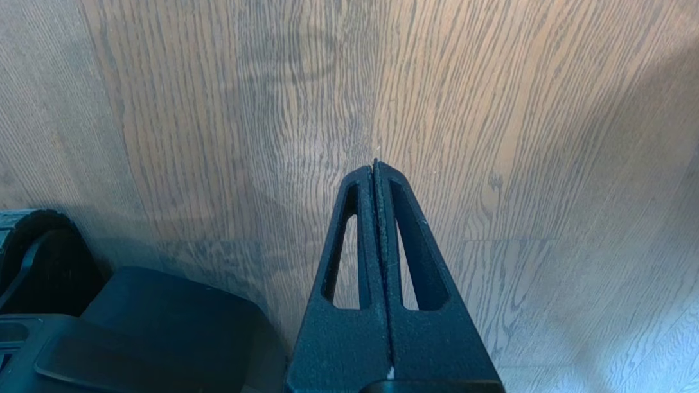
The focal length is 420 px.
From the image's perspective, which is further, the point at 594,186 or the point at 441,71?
the point at 594,186

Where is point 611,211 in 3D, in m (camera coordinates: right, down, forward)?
(0.321, 0.018, 0.511)

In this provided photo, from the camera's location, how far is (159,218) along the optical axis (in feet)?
1.55

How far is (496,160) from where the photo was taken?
45.5 cm

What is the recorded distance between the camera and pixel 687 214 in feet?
1.71

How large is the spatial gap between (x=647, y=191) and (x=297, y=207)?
1.363 ft

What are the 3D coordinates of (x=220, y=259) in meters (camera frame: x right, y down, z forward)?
(-0.167, 0.080, 0.519)

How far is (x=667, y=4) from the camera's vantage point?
14.40 inches

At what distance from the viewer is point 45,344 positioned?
1.068 ft

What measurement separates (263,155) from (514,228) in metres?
0.32

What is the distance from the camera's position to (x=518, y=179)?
47.3 centimetres

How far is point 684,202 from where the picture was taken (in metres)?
0.51

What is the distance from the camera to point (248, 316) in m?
0.53

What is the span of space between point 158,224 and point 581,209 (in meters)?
0.51

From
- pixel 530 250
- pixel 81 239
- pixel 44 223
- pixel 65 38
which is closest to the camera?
pixel 65 38

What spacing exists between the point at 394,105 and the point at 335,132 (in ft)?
0.21

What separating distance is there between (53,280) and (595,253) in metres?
0.65

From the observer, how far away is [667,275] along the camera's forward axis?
59.0cm

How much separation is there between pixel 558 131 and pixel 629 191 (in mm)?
139

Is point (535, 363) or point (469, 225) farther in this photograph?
point (535, 363)

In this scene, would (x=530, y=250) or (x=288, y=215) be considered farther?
(x=530, y=250)

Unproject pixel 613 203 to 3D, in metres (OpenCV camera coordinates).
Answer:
(0.317, 0.008, 0.503)

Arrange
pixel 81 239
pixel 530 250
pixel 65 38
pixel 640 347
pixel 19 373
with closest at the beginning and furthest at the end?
pixel 19 373
pixel 65 38
pixel 81 239
pixel 530 250
pixel 640 347
